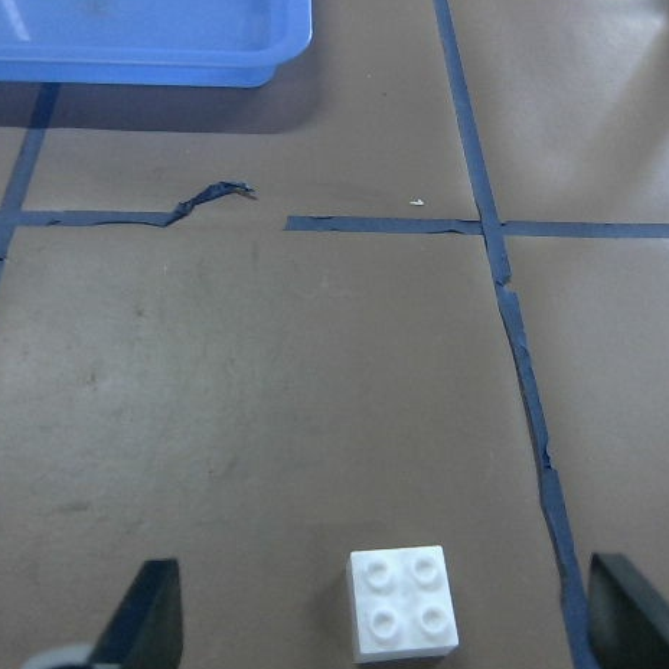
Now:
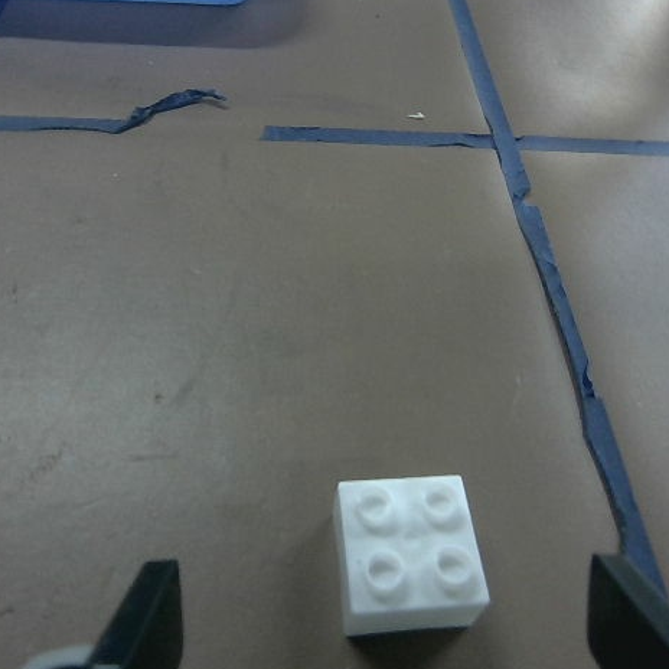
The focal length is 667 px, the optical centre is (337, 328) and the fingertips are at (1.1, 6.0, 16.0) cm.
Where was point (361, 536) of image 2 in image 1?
[367, 594]
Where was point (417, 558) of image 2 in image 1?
[407, 611]
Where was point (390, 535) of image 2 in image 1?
[388, 594]
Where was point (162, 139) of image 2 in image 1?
[202, 231]
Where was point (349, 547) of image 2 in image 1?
[359, 602]
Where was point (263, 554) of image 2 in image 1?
[294, 600]
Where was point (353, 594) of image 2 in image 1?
[361, 639]
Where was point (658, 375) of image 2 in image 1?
[603, 449]
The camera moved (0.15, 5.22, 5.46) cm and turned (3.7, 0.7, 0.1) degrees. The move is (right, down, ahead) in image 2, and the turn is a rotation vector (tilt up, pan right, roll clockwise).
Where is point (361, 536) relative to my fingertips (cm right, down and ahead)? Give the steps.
In image 1: (367, 594)
Lens distortion: small
Corrected for the turn = (367, 594) rotated by (-3.7, -0.7, -0.1) degrees = (360, 645)
Parallax in y = 645 − 536 = 109 px
Pixels from centre = 645 − 328 = 317 px
Depth = (focal length × move down − pixels from centre × move ahead) ÷ parallax = (667 × 5.22 − 317 × 5.46) ÷ 109 = (3481.74 − 1730.82) ÷ 109 = 1750.92 ÷ 109 = 16.1 cm
Right of the camera = (x − centre x) × depth ÷ focal length = (361 − 337) × 16.1 ÷ 667 = 0.6 cm
Down from the camera = (y − centre y) × depth ÷ focal length = (536 − 328) × 16.1 ÷ 667 = 5.0 cm
Offset = (right, down, depth) − fingertips = (0.6, 5.0, 16.1) − (1.1, 6.0, 16.0) = (-0.5, -1.0, 0.1) cm
Between the fingers? yes
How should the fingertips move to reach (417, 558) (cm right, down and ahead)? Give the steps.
In image 1: (407, 611)
Lens distortion: small
Corrected for the turn = (407, 611) rotated by (-3.7, -0.7, -0.1) degrees = (401, 663)
Parallax in y = 663 − 558 = 105 px
Pixels from centre = 663 − 328 = 335 px
Depth = (focal length × move down − pixels from centre × move ahead) ÷ parallax = (667 × 5.22 − 335 × 5.46) ÷ 105 = (3481.74 − 1829.1) ÷ 105 = 1652.64 ÷ 105 = 15.7 cm
Right of the camera = (x − centre x) × depth ÷ focal length = (417 − 337) × 15.7 ÷ 667 = 1.9 cm
Down from the camera = (y − centre y) × depth ÷ focal length = (558 − 328) × 15.7 ÷ 667 = 5.4 cm
Offset = (right, down, depth) − fingertips = (1.9, 5.4, 15.7) − (1.1, 6.0, 16.0) = (0.8, -0.6, -0.3) cm
Between the fingers? yes
